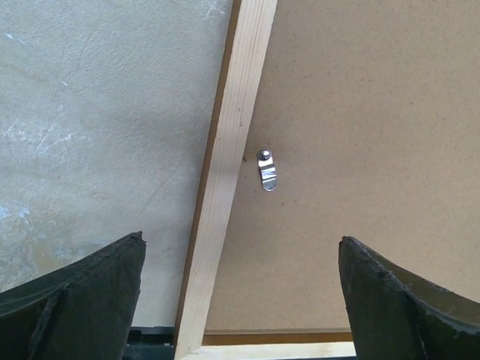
(1) Measure how far the small metal clip is from the gripper's fingertips.
Solution: Around 61 millimetres to the small metal clip.
